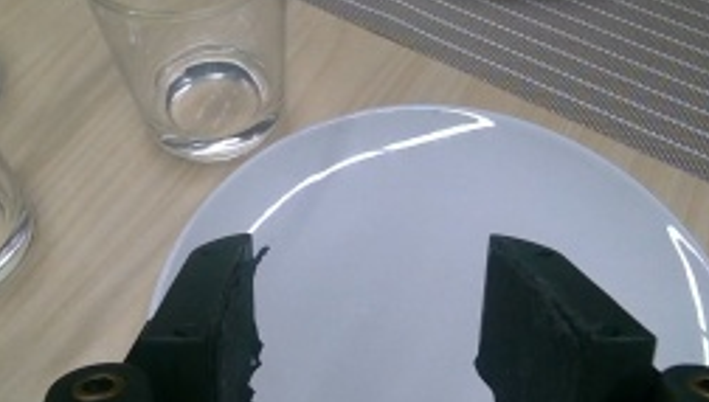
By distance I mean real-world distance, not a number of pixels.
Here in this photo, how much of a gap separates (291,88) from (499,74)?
10.0 centimetres

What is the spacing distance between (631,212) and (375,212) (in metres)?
0.10

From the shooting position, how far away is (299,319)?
0.22 metres

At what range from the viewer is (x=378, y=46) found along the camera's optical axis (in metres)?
0.31

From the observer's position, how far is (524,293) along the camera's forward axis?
0.09 meters

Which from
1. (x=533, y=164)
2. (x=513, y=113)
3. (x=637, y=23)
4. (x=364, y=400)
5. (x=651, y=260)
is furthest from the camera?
(x=637, y=23)

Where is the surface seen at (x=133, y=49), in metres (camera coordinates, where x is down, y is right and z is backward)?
(-0.052, -0.076, -0.210)

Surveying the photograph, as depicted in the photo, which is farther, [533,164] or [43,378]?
[533,164]

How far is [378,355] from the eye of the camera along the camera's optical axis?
0.22 metres

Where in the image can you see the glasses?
(192,46)

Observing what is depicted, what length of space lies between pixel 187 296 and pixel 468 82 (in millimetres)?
238

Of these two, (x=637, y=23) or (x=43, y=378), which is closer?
(x=43, y=378)

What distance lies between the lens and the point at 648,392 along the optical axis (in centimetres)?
7.3

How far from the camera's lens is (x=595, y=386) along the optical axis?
0.241 ft

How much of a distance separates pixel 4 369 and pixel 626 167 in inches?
10.49

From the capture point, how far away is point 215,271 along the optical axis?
0.09 m

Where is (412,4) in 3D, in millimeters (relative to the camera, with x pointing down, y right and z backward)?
(-101, 29, -328)

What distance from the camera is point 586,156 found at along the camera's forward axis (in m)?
0.25
